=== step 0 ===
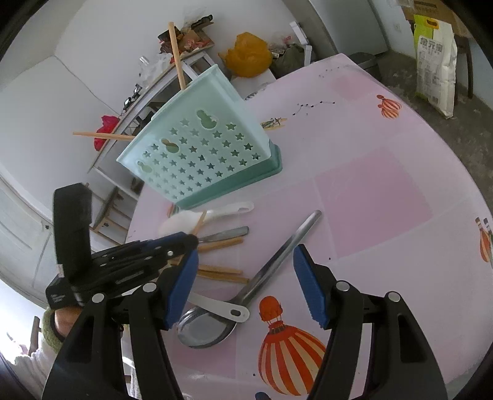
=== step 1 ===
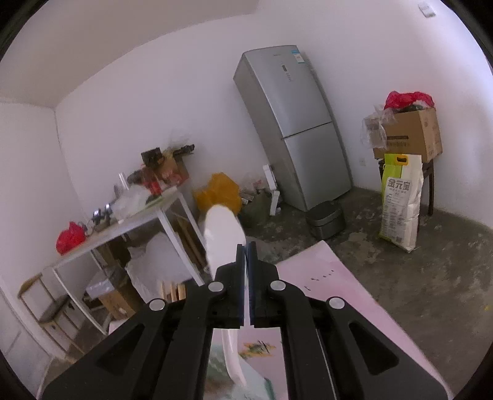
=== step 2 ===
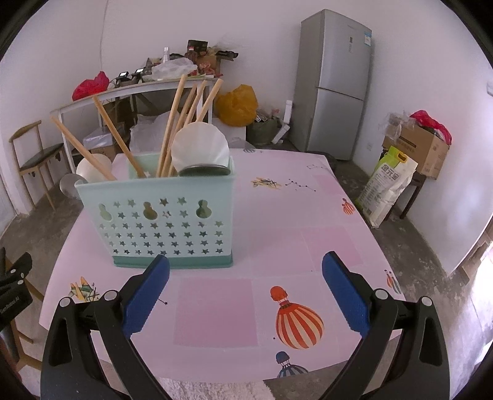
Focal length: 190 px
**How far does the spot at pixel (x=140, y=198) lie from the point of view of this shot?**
0.173 metres

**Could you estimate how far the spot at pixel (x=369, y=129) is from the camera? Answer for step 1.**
0.987 metres

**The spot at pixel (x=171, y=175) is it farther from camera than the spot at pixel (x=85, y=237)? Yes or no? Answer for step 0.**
yes

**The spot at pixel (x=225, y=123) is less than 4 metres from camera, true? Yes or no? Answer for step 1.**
yes

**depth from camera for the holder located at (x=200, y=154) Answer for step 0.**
0.219 metres

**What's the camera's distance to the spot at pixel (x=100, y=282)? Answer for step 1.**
1.003 metres

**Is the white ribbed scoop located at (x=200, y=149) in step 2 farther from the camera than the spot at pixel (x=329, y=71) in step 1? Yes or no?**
no

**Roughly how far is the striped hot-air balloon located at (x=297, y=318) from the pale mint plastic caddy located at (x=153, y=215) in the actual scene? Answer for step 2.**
0.212 metres

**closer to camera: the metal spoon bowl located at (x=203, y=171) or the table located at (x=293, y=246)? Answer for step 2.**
the metal spoon bowl

